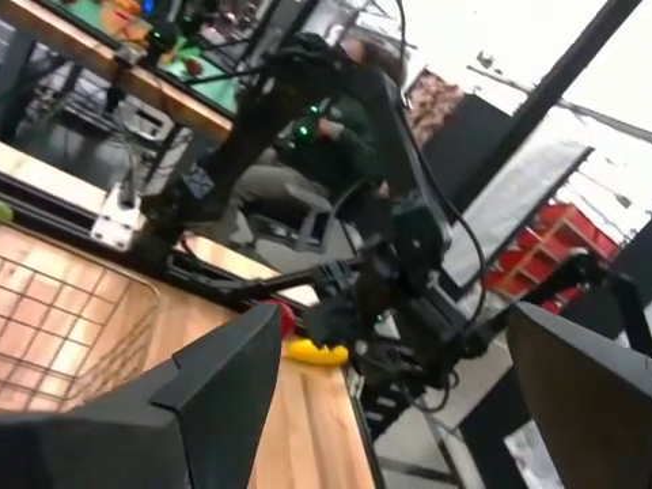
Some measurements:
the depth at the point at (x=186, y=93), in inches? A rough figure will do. 63 in, roughly.
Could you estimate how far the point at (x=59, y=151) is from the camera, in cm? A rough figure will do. It's about 231 cm away.
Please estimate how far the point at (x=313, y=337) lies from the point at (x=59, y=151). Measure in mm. That's roughly 2276 mm.
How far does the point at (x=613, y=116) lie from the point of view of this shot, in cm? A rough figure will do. 362 cm.
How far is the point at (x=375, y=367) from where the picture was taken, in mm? Close to 572 mm.
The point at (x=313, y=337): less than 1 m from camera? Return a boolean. True
